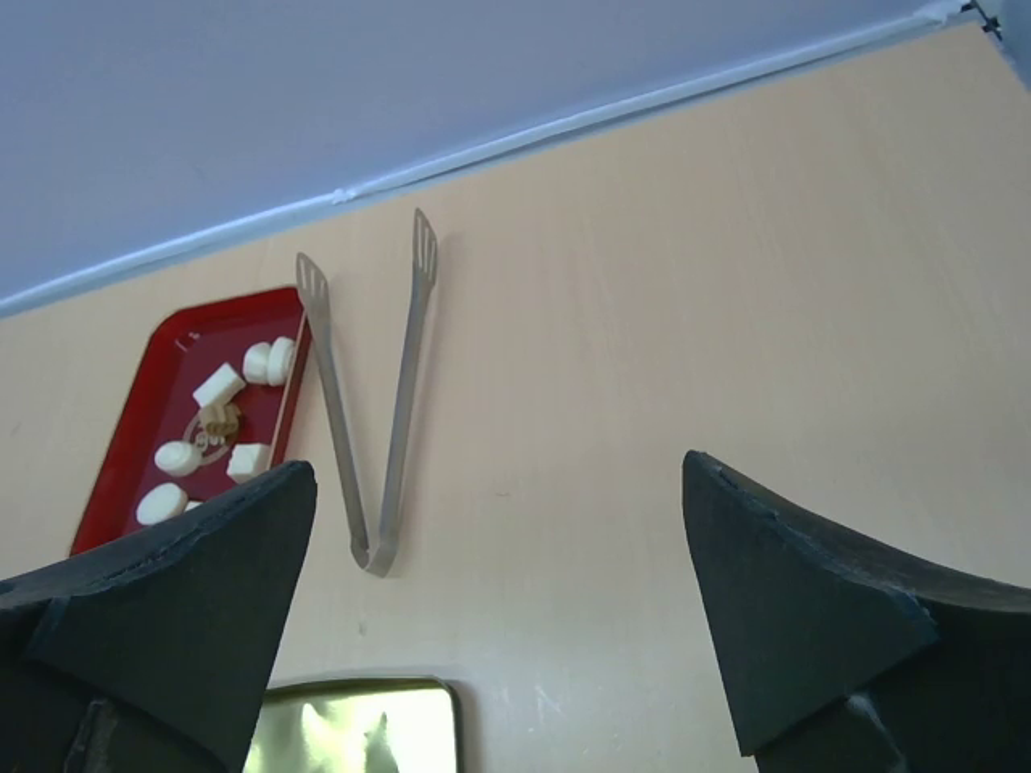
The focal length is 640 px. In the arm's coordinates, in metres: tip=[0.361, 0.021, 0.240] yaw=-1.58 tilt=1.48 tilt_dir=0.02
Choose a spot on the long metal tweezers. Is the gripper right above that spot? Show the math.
Long metal tweezers: pixel (313, 289)
Going straight down, the gripper lands at: (652, 655)
Gap right in the picture ≈ -0.233 m
Gap up in the picture ≈ 0.293 m
Picture right, in the arm's axes = (cos(yaw), sin(yaw)) = (cos(-1.58), sin(-1.58)) = (-0.009, -1.000)
Picture up, in the arm's axes = (-sin(yaw), cos(yaw)) = (1.000, -0.009)
Move = gap right × picture right + gap up × picture up = -0.233 × (-0.009, -1.000) + 0.293 × (1.000, -0.009) = (0.295, 0.230) m
New position = tip + move = (0.361, 0.021) + (0.295, 0.230) = (0.656, 0.251) m
Length of the move = √(0.295² + 0.230²) = 0.374 m
Lined up (within 0.02 m)? 0.374 ≥ 0.02, so no
